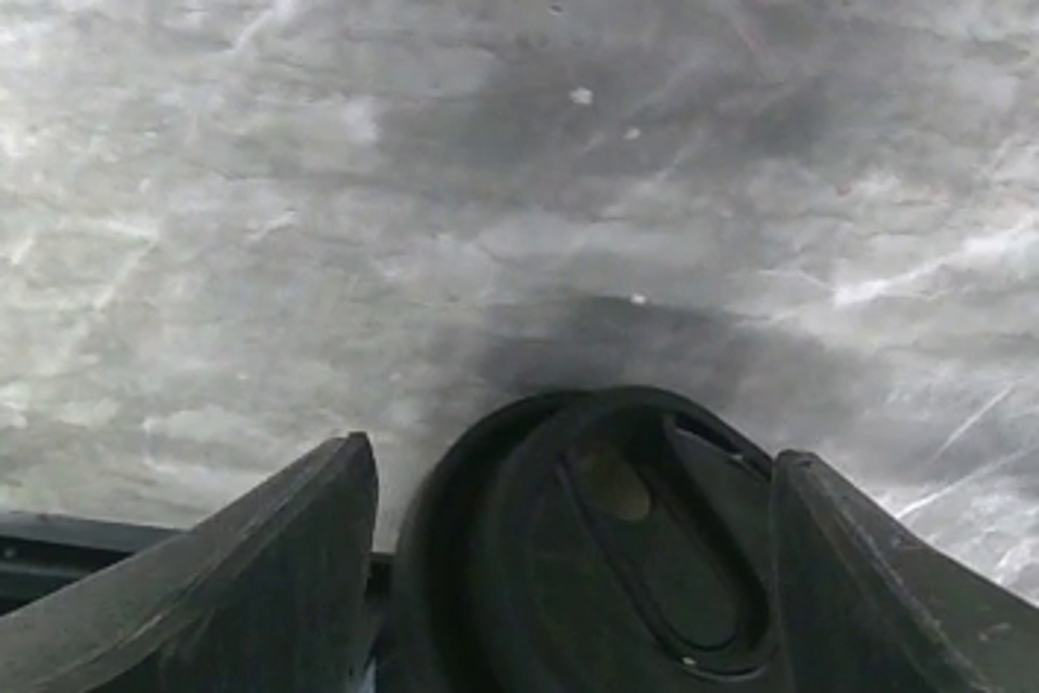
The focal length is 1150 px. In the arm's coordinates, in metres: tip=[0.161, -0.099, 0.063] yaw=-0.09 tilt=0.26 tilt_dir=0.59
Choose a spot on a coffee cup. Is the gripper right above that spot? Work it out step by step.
Coffee cup: pixel (606, 632)
Going straight down, the gripper lands at: (512, 210)
Offset right in the picture ≈ 0.004 m
Offset up in the picture ≈ -0.036 m
Picture right, in the arm's axes = (cos(yaw), sin(yaw)) = (cos(-0.09), sin(-0.09)) = (0.996, -0.090)
Picture up, in the arm's axes = (-sin(yaw), cos(yaw)) = (0.090, 0.996)
Move = offset right × picture right + offset up × picture up = 0.004 × (0.996, -0.090) + (-0.036) × (0.090, 0.996) = (0.001, -0.036) m
Goal = tip + move = (0.161, -0.099) + (0.001, -0.036) = (0.162, -0.135) m
Length of the move = √(0.001² + (-0.036)²) = 0.036 m
Lined up (within 0.02 m)? 0.036 ≥ 0.02, so no
